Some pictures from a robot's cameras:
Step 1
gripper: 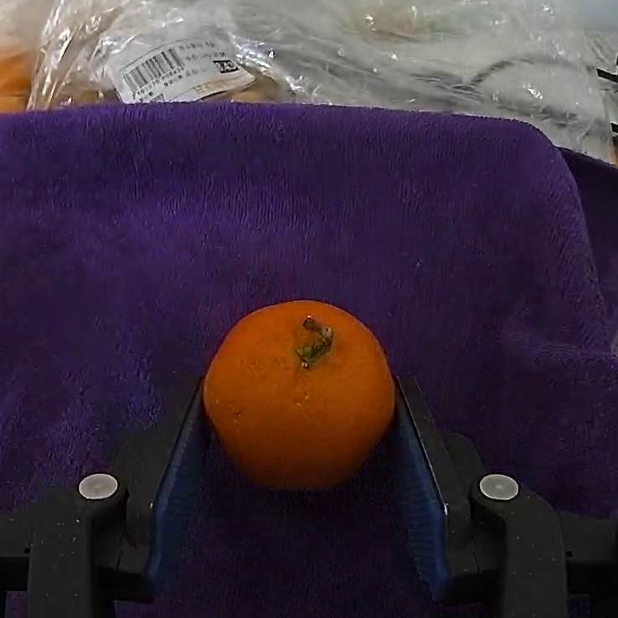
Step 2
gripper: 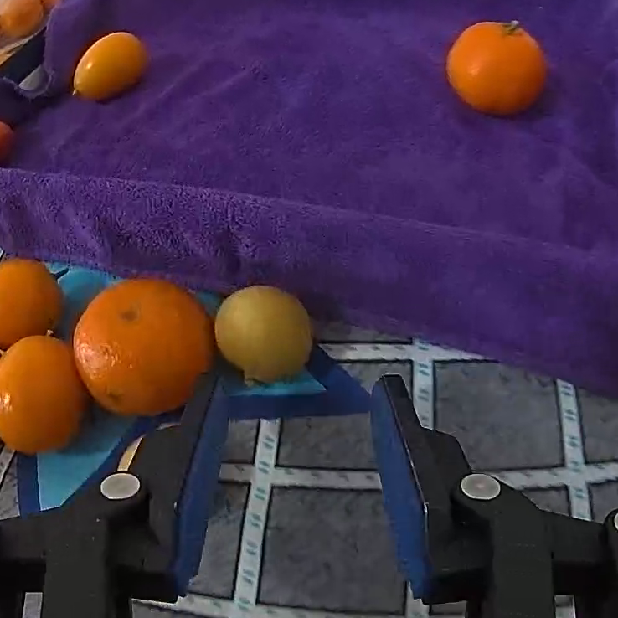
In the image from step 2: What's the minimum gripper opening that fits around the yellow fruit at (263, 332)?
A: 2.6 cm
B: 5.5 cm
A: 2.6 cm
